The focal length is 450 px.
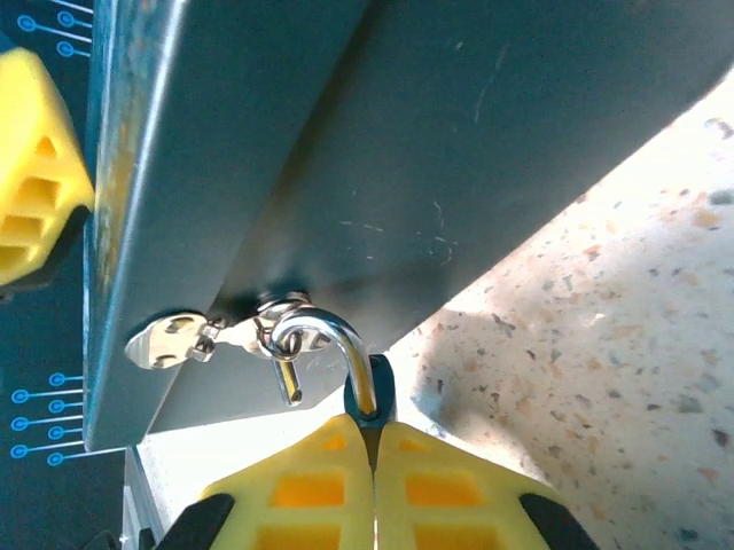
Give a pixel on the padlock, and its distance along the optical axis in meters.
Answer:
(369, 406), 0.094 meters

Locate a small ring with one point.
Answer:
(275, 334)

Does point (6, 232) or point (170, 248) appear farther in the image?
point (6, 232)

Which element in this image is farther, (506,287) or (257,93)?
(506,287)

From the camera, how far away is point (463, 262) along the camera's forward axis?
96 millimetres

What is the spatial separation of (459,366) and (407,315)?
1.8 cm

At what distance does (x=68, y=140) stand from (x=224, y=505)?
0.097 metres

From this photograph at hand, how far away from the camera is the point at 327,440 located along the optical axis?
82 millimetres

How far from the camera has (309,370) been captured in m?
0.127

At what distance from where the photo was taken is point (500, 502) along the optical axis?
61 millimetres

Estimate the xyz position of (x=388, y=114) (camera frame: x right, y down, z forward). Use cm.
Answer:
(0.2, -2.1, 5.6)

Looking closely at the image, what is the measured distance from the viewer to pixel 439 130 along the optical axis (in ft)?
0.198

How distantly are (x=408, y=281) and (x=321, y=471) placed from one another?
0.140ft

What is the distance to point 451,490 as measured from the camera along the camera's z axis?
7.1 cm

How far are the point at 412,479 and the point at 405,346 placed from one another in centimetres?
5.8

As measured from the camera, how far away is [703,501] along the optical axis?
67mm

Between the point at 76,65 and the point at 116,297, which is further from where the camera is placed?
the point at 76,65

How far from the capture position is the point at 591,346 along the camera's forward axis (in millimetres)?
82

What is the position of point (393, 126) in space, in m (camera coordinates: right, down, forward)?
(0.003, -0.020, 0.058)
